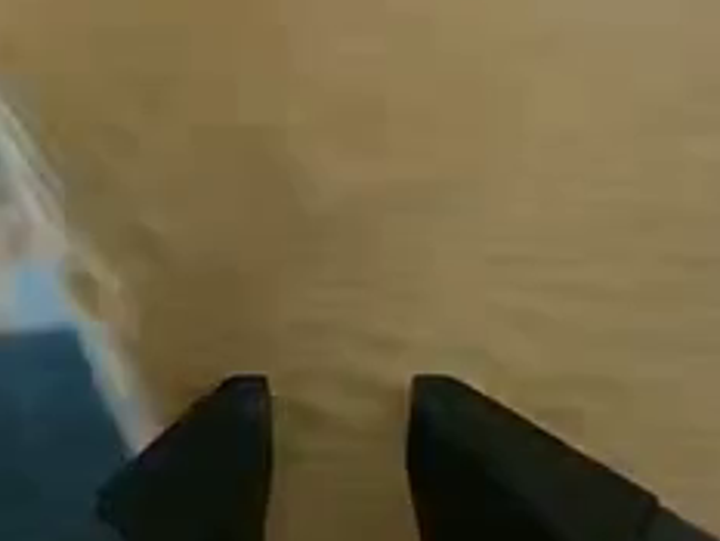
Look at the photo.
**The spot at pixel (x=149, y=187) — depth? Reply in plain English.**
Relative to the camera, the spot at pixel (x=149, y=187) sits at a depth of 12.6 centimetres.

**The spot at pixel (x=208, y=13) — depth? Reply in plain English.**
Relative to the camera, the spot at pixel (x=208, y=13) sits at a depth of 13.0 centimetres.

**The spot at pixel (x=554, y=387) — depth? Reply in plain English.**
Relative to the camera, the spot at pixel (x=554, y=387) sits at a depth of 12.5 centimetres.

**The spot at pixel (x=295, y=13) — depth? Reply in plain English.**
Relative to the camera, the spot at pixel (x=295, y=13) sits at a depth of 12.9 centimetres.

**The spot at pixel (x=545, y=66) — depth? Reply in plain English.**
Relative to the camera, the spot at pixel (x=545, y=66) sits at a depth of 12.7 centimetres.

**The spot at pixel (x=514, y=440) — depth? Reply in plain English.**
Relative to the camera, the spot at pixel (x=514, y=440) sits at a depth of 9.0 centimetres.

